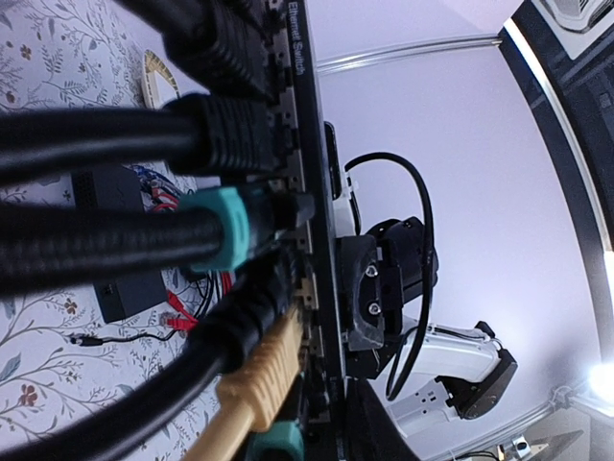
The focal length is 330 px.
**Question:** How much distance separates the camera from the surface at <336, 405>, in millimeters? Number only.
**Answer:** 78

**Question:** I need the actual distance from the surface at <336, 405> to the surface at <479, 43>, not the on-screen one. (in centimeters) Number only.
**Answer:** 103.9

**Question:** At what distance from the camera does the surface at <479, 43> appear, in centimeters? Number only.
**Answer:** 76.9

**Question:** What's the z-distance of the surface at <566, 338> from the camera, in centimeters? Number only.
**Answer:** 66.0

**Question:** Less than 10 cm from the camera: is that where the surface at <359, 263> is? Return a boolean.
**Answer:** false

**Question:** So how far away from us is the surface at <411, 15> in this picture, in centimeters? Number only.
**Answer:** 64.2

